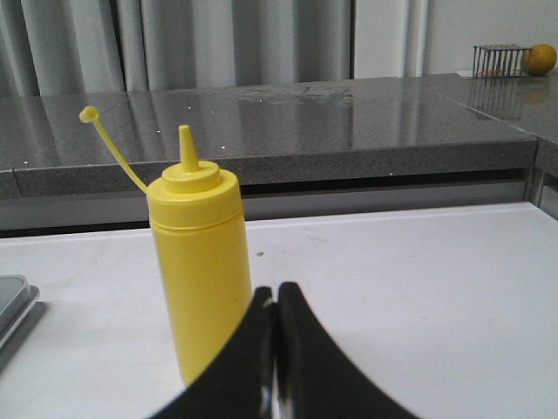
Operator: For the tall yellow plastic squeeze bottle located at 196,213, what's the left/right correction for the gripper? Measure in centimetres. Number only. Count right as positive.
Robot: -5.4
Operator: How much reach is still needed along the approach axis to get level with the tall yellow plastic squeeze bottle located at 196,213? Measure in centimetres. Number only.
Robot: 14.9
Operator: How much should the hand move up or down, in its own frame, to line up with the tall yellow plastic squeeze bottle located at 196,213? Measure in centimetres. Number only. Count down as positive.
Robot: 3.1
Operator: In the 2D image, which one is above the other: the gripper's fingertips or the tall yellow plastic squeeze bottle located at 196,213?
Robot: the tall yellow plastic squeeze bottle located at 196,213
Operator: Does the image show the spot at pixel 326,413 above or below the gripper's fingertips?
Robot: below
